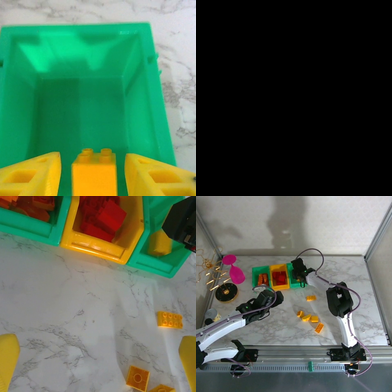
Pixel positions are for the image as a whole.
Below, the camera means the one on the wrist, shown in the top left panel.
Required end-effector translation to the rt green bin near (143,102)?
Move the gripper 3.8 cm to the right, 1.9 cm up and 4.0 cm forward.
